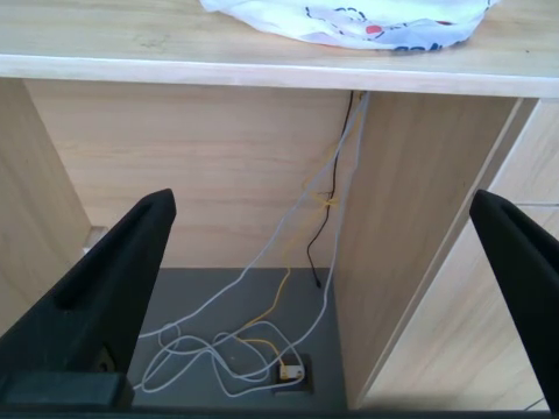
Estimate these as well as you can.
The actual distance between the spot at <256, 300> and the spot at <418, 161> is close to 29.6 in.
The range from the camera to the spot at <312, 127> is 35.0 in.
The depth of the spot at <62, 239> is 37.7 in.
The spot at <418, 161> sits 22.1 in from the camera.
The distance between the lens and the spot at <387, 44> is 12.5 in.
Out of the spot at <48, 19> and the spot at <101, 147>, closest to the camera is the spot at <48, 19>.
In camera coordinates, the spot at <256, 300> has a depth of 46.1 in.
